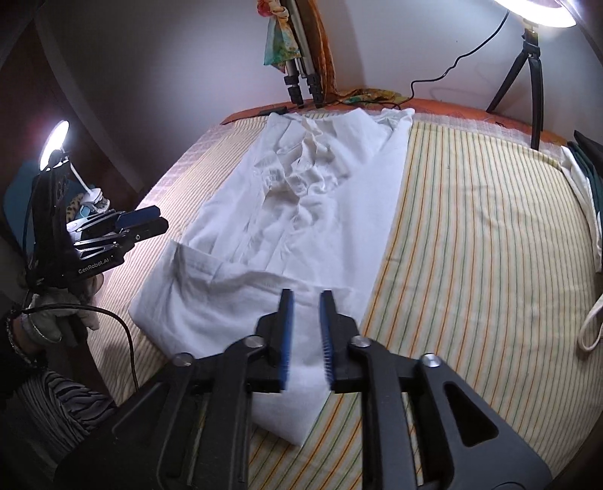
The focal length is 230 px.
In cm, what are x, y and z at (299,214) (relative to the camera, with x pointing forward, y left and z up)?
(22.9, 0.2, 2.6)

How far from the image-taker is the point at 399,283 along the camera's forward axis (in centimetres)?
17.0

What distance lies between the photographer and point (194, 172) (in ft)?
1.308

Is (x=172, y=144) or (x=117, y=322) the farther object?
(x=172, y=144)

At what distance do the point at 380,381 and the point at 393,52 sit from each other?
1.553 feet

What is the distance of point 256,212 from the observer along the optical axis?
255 millimetres

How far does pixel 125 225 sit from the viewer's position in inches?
8.17

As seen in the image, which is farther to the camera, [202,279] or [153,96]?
[153,96]

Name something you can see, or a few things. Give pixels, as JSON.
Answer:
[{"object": "small lamp", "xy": [57, 143]}]

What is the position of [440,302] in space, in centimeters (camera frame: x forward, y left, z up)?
(15.0, -10.5, -4.7)

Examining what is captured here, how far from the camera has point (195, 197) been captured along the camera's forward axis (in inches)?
13.32

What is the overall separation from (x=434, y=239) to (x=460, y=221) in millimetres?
36

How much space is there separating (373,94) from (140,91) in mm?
900

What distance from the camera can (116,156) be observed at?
1.172 m

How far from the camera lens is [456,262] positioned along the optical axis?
0.531ft

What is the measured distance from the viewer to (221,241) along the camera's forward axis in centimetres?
24.6

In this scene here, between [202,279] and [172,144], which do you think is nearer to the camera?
[202,279]
